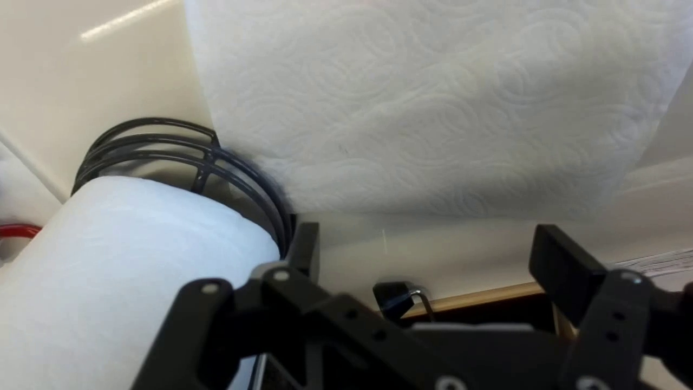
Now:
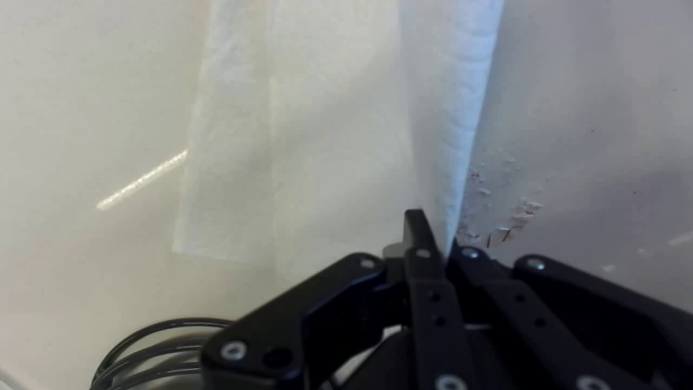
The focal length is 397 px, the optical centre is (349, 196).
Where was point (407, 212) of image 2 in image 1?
moved
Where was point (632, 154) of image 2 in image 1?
[575, 37]
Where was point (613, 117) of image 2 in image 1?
out of view
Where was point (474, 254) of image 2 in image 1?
on the gripper
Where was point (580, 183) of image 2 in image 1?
[525, 57]
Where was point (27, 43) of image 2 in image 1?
out of view
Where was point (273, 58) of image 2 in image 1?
out of view
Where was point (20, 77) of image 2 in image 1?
out of view
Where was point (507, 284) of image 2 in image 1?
on the gripper
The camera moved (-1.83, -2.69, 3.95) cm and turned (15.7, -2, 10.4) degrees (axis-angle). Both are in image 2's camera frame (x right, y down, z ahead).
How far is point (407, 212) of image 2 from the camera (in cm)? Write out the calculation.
Same point in image 1: it moved, so can't triangulate
Estimated depth ≈ 16.3 cm
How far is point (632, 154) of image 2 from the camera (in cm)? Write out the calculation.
Same point in image 1: (575, 37)
Lens distortion: small
Without the rotation = (575, 37) rotated by (-15.7, 2, -10.4) degrees = (554, 115)
Parallax in x = 554 - 632 = -78 px
Pixels from centre = 554 - 349 = 205 px
Depth = (focal length * move right - pixels from centre * move ahead) / parallax = (397 * (-1.83) - 205 * 3.95) / (-78) = (-726.51 - 809.75) / (-78) = -1536.26 / (-78) = 19.7 cm
